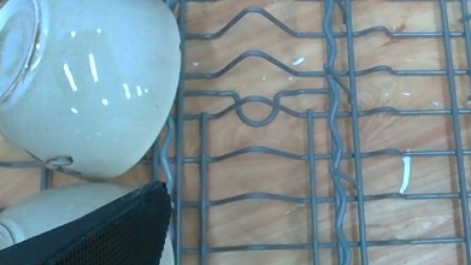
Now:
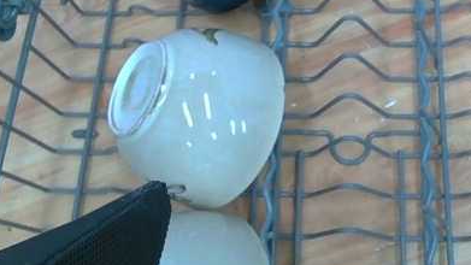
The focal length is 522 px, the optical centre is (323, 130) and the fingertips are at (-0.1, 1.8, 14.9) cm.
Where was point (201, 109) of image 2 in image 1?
[86, 71]
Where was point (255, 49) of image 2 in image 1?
[147, 4]
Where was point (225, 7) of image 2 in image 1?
out of view
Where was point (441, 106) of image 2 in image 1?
[350, 63]
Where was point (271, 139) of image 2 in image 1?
[168, 102]
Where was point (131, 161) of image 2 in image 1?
[6, 131]
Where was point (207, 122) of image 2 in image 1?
[94, 86]
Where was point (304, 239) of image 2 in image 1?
[210, 205]
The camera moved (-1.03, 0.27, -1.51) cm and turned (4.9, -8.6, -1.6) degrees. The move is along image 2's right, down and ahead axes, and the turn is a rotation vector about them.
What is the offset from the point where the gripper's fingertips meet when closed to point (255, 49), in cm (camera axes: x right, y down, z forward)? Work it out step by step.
Same point in image 1: (147, 4)
Lens distortion: small, but the shift is too small to rely on once the turn is undone
Estimated depth: about 31.0 cm
Right of the camera = (x - centre x) * depth / focal length = (255 - 323) * 31.0 / 522 = -4.0 cm
Down from the camera = (y - centre y) * depth / focal length = (49 - 130) * 31.0 / 522 = -4.8 cm
Offset = (right, down, depth) - fingertips = (-4.0, -4.8, 31.0) - (-0.1, 1.8, 14.9) = (-3.9, -6.6, 16.1) cm
Between the fingers? no
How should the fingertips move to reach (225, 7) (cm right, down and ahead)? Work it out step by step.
Same point in image 1: out of view, so can't triangulate
Estimated depth: about 35.7 cm
Right of the camera = (x - centre x) * depth / focal length = (225 - 323) * 35.7 / 522 = -6.7 cm
Down from the camera = (y - centre y) * depth / focal length = (7 - 130) * 35.7 / 522 = -8.4 cm
Offset = (right, down, depth) - fingertips = (-6.7, -8.4, 35.7) - (-0.1, 1.8, 14.9) = (-6.6, -10.2, 20.8) cm
Between the fingers? no
